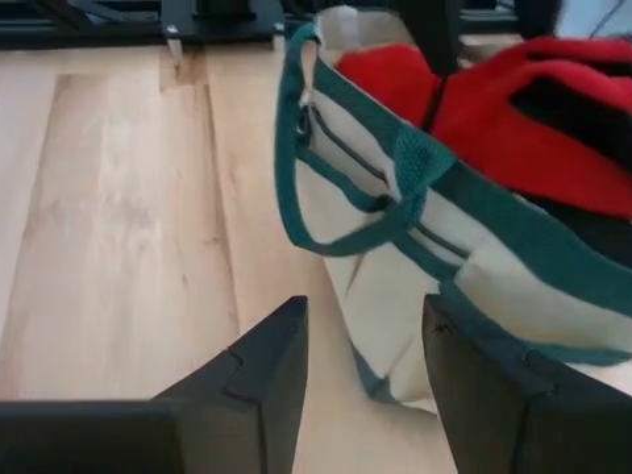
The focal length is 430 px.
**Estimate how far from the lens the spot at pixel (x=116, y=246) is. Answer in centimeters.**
Depth: 30.0 centimeters.

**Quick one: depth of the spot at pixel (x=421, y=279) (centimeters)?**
The camera is 18.3 centimeters from the spot at pixel (x=421, y=279).

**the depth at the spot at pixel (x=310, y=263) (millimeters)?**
304 millimeters or so.

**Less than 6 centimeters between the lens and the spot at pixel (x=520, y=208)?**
No

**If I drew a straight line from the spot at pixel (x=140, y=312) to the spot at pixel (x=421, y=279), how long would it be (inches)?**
About 7.2 inches, straight-line.

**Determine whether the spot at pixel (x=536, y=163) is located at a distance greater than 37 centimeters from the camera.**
No

